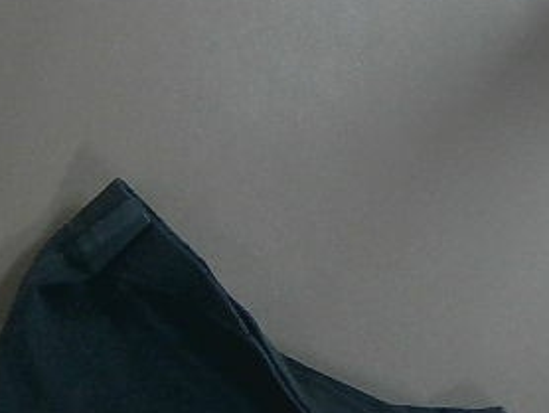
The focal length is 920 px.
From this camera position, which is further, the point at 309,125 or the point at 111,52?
the point at 309,125

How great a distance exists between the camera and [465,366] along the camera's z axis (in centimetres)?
37.3

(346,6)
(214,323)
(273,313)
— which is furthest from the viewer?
(346,6)

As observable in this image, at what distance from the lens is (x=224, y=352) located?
31.2cm

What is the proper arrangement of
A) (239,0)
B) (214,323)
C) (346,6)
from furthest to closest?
(346,6) > (239,0) > (214,323)

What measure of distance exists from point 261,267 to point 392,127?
90 mm

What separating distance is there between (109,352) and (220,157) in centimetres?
8.3

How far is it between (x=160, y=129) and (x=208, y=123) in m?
0.019

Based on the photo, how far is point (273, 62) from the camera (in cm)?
35.8

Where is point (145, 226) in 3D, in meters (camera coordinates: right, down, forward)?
(-0.043, 0.007, 0.306)

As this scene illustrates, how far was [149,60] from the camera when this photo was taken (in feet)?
1.081

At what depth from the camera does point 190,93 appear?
1.101ft

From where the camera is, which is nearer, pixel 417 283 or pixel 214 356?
pixel 214 356

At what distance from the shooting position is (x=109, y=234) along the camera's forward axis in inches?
11.86

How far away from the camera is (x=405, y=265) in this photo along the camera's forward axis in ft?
1.210

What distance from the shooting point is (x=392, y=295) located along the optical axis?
0.362 meters

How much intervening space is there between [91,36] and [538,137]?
0.215m

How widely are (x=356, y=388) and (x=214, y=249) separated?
2.97 inches

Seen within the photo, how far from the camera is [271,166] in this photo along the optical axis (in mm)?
346

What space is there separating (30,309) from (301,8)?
6.49 inches

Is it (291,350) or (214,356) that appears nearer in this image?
(214,356)

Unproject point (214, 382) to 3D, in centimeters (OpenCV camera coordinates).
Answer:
(-2.0, 5.9, 30.9)

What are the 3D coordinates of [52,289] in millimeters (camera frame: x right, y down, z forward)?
(-70, 26, 291)
